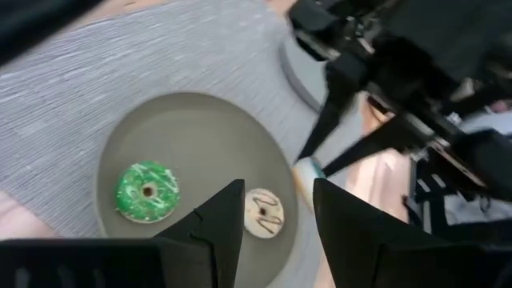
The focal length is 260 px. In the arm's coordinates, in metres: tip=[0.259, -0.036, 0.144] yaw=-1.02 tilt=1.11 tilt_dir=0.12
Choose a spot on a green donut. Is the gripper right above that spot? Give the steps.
Green donut: pixel (147, 190)
Spot straight below the gripper: (151, 252)
Error right in the image ≈ -0.020 m
Error up in the image ≈ 0.039 m
Image right, in the arm's axes = (cos(yaw), sin(yaw)) = (cos(-1.02), sin(-1.02)) = (0.523, -0.852)
Image up, in the arm's axes = (-sin(yaw), cos(yaw)) = (0.852, 0.523)
Move = error right × image right + error up × image up = -0.020 × (0.523, -0.852) + 0.039 × (0.852, 0.523) = (0.023, 0.037) m
New position = tip + move = (0.259, -0.036) + (0.023, 0.037) = (0.282, 0.001) m
Length of the move = √(0.023² + 0.037²) = 0.044 m
Lined up (within 0.02 m)? 0.044 ≥ 0.02, so no
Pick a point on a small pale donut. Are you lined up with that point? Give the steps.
Small pale donut: pixel (262, 212)
Spot straight below the gripper: (151, 252)
Error right in the image ≈ 0.092 m
Error up in the image ≈ 0.047 m
Image right, in the arm's axes = (cos(yaw), sin(yaw)) = (cos(-1.02), sin(-1.02)) = (0.523, -0.852)
Image up, in the arm's axes = (-sin(yaw), cos(yaw)) = (0.852, 0.523)
Move = error right × image right + error up × image up = 0.092 × (0.523, -0.852) + 0.047 × (0.852, 0.523) = (0.088, -0.054) m
New position = tip + move = (0.259, -0.036) + (0.088, -0.054) = (0.347, -0.090) m
Length of the move = √(0.088² + (-0.054)²) = 0.103 m
Lined up (within 0.02 m)? 0.103 ≥ 0.02, so no
